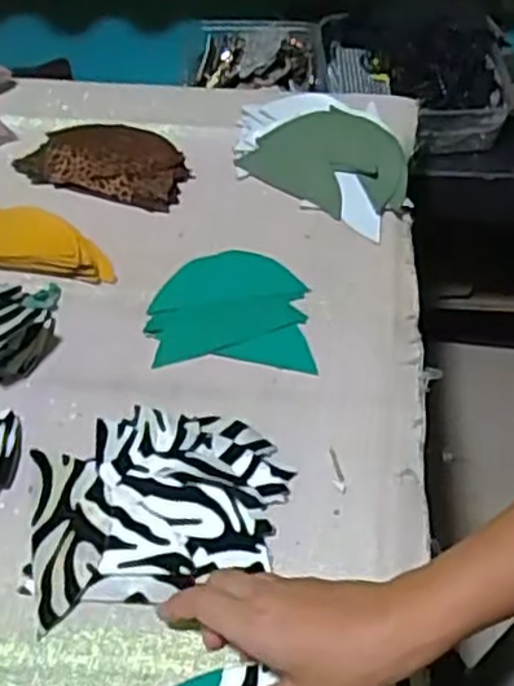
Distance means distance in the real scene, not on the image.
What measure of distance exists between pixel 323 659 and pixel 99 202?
41.7cm

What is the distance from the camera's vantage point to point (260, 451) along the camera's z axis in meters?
0.558

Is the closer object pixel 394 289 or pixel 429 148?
pixel 394 289

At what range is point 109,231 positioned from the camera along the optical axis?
68.7 centimetres

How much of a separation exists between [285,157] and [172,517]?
330 mm

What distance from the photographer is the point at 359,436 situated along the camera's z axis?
56.9 cm

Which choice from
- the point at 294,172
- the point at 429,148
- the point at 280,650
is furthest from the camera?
the point at 429,148

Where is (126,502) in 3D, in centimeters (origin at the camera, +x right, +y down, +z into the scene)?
(-7.8, 9.6, 52.8)

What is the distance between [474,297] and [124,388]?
2.520ft

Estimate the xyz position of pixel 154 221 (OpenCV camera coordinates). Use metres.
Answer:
(-0.083, -0.100, 0.685)

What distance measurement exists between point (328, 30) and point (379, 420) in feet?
1.712

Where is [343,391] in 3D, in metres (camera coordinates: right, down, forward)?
(0.062, 0.034, 0.592)

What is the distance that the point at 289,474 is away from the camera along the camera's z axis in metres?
0.551

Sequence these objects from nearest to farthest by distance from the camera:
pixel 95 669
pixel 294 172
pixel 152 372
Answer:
pixel 95 669, pixel 152 372, pixel 294 172

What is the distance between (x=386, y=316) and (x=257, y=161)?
0.187 m

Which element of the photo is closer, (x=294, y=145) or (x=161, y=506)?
(x=161, y=506)

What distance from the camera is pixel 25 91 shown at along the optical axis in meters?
0.754

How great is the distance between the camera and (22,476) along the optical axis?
0.562m

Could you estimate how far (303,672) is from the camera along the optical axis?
0.431 meters

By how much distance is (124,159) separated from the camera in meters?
0.705

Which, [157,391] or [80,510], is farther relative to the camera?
[157,391]

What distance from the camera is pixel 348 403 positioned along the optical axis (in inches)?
23.07

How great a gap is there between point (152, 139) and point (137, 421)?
0.281 metres
